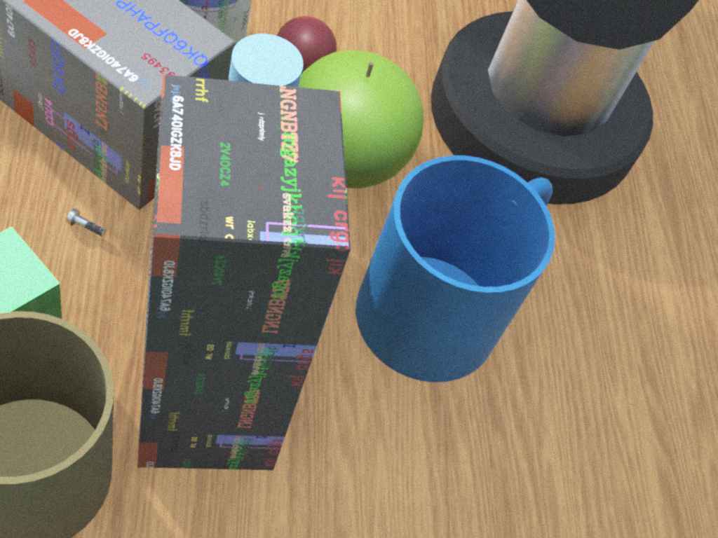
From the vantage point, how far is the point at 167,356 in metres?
0.422

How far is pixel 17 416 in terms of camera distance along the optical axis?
51.4 cm

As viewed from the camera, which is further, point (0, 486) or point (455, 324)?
point (455, 324)

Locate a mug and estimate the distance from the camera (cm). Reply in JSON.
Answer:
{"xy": [465, 244], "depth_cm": 59.9}

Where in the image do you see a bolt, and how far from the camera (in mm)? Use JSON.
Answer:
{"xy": [84, 222], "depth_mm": 579}

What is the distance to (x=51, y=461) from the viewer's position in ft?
1.658

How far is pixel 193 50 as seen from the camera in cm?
55.4

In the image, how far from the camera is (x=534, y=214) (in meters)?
0.542

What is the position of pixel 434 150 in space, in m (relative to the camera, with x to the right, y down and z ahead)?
(0.048, -0.075, 0.669)

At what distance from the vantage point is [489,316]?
52.1 cm

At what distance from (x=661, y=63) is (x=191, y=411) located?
465 mm

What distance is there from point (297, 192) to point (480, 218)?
0.731ft

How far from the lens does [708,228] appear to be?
26.79 inches

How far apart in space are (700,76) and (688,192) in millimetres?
115

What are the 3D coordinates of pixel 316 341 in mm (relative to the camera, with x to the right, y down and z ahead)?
(-17, 29, 419)

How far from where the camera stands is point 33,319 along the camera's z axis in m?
0.456

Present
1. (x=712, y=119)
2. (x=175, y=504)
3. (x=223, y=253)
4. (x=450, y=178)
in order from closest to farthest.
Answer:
(x=223, y=253), (x=175, y=504), (x=450, y=178), (x=712, y=119)

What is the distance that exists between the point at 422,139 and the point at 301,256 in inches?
12.66

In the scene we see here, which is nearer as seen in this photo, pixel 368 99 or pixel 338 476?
pixel 338 476
